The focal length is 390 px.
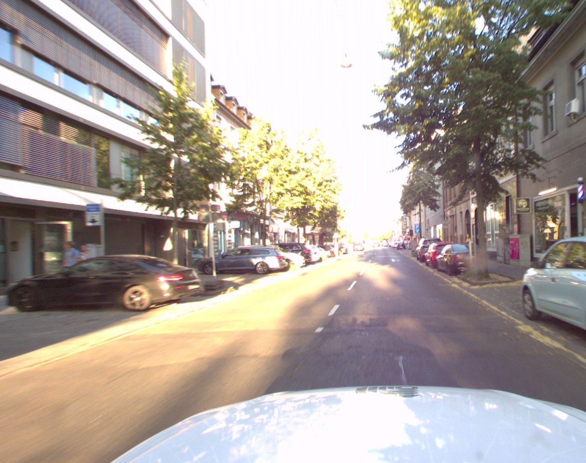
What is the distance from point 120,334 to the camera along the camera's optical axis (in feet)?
26.7

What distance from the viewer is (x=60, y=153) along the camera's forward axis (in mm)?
17468

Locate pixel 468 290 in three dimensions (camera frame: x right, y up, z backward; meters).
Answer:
(5.48, -1.83, -11.10)

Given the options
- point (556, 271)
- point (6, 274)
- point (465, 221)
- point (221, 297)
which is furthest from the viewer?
point (465, 221)

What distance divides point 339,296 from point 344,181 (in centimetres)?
2302

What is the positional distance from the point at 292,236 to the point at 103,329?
4360 centimetres

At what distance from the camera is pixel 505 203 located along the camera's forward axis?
19370 millimetres

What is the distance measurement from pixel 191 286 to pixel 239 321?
3456 millimetres

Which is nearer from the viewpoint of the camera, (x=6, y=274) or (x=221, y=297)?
(x=221, y=297)

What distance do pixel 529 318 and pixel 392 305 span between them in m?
3.18

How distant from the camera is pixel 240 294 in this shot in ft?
45.3

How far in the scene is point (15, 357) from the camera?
22.6ft

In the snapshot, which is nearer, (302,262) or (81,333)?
(81,333)

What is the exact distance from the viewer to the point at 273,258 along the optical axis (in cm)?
2147

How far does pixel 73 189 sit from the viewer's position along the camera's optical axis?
57.5 feet

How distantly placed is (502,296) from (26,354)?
9.73 m

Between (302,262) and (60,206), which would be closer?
(60,206)

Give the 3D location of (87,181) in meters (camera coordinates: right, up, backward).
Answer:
(-8.28, 2.06, -18.78)

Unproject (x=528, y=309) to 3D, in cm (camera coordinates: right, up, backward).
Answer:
(450, -149, -655)

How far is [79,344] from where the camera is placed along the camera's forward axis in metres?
7.54

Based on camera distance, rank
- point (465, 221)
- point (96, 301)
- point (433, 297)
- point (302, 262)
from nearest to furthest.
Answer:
1. point (433, 297)
2. point (96, 301)
3. point (302, 262)
4. point (465, 221)

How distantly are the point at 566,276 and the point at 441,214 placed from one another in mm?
38849

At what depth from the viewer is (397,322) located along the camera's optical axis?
275 inches
